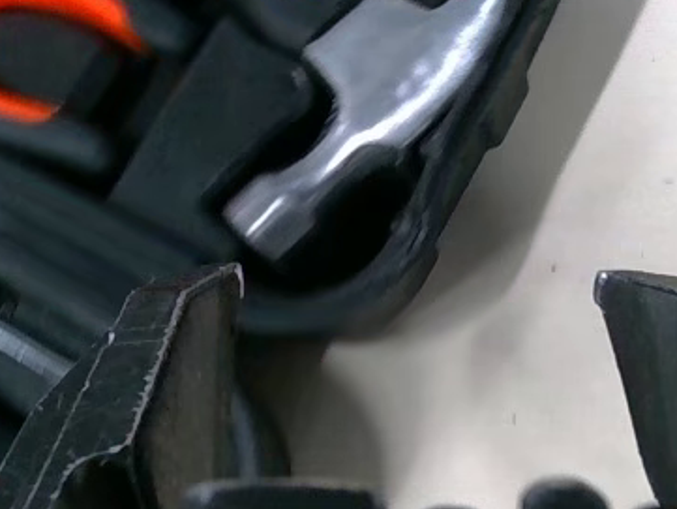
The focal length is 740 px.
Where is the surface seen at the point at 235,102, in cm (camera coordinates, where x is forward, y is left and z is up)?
(16.2, 2.2, 3.3)

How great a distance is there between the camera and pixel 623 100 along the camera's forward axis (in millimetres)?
147

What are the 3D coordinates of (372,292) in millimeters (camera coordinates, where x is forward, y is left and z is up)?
(136, -6, -7)

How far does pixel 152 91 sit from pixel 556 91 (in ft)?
0.302

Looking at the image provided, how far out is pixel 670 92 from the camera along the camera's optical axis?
0.477 ft

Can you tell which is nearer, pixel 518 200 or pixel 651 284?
pixel 651 284

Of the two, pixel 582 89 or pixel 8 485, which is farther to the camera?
pixel 582 89

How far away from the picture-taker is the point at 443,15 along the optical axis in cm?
15.2

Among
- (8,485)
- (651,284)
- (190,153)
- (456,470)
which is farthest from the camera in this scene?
(190,153)

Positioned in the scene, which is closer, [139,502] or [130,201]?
[139,502]

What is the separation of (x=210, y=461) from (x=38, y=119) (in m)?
0.117

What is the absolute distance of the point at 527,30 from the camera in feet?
0.471

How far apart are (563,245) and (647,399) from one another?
39 millimetres

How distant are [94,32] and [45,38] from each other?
0.014 meters

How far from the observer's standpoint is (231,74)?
16.4 centimetres

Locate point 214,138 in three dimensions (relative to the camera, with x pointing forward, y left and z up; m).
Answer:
(0.160, 0.026, 0.025)

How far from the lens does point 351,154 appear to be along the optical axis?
148 millimetres

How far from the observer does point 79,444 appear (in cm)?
6.3

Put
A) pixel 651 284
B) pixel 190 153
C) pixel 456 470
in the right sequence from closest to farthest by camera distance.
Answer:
pixel 651 284 < pixel 456 470 < pixel 190 153

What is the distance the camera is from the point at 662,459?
0.103 metres

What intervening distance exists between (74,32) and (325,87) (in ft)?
0.230

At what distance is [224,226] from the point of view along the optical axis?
0.156 meters
